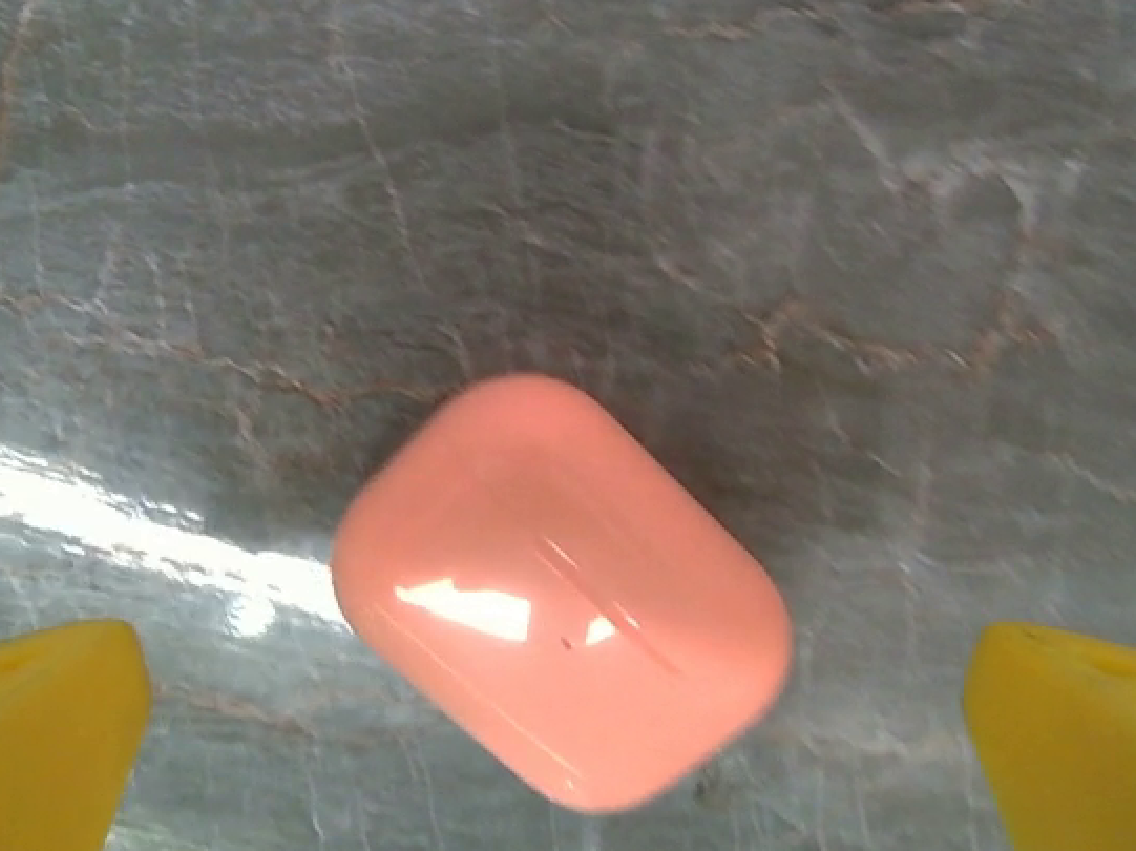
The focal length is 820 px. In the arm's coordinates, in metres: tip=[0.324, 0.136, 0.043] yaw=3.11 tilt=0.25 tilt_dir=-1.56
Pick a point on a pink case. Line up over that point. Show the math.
Pink case: at (561, 589)
Spot straight below the gripper: (556, 620)
Offset right in the image ≈ 0.001 m
Offset up in the image ≈ 0.004 m
Image right, in the arm's axes = (cos(yaw), sin(yaw)) = (cos(3.11), sin(3.11)) = (-1.000, 0.032)
Image up, in the arm's axes = (-sin(yaw), cos(yaw)) = (-0.032, -1.000)
Move = offset right · image right + offset up · image up = 0.001 · (-1.000, 0.032) + 0.004 · (-0.032, -1.000) = (-0.001, -0.004) m
New position = tip + move = (0.324, 0.136) + (-0.001, -0.004) = (0.323, 0.132) m
Length of the move = √((-0.001)² + (-0.004)²) = 0.004 m
Lined up already (within 0.02 m)? 0.004 < 0.02, so yes
